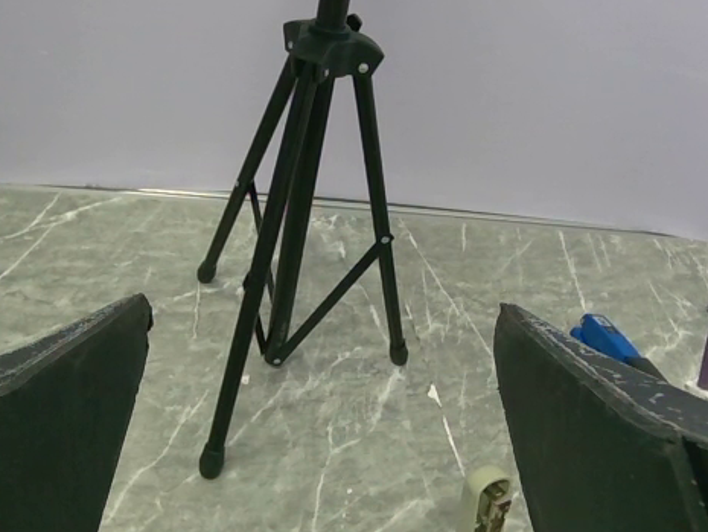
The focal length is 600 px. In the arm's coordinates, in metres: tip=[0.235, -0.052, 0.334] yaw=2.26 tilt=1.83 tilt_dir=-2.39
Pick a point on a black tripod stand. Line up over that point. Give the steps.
Black tripod stand: pixel (326, 48)
Spot straight below the gripper: below the image
Offset right in the image ≈ -0.007 m
Offset up in the image ≈ 0.253 m
Image right, in the arm's axes = (cos(yaw), sin(yaw)) = (cos(2.26), sin(2.26)) = (-0.636, 0.772)
Image up, in the arm's axes = (-sin(yaw), cos(yaw)) = (-0.772, -0.636)
Move = offset right × image right + offset up × image up = -0.007 × (-0.636, 0.772) + 0.253 × (-0.772, -0.636) = (-0.191, -0.166) m
Target = tip + move = (0.235, -0.052) + (-0.191, -0.166) = (0.044, -0.218) m
Length of the move = √((-0.191)² + (-0.166)²) = 0.253 m
Lined up already (within 0.02 m)? 0.253 ≥ 0.02, so no
